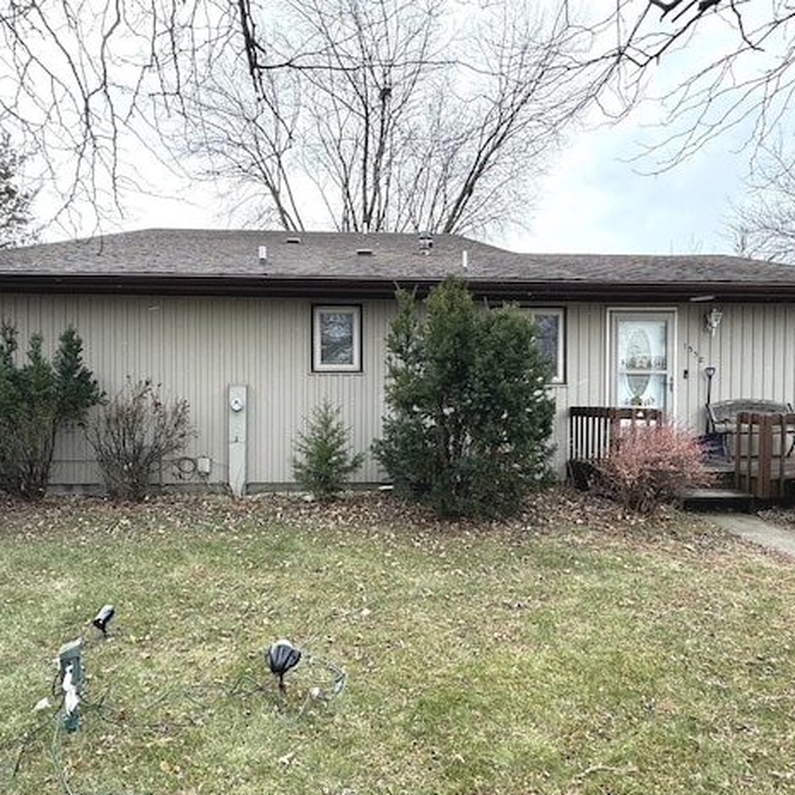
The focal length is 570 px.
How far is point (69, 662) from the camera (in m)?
2.384
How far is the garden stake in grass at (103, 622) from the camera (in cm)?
313.9
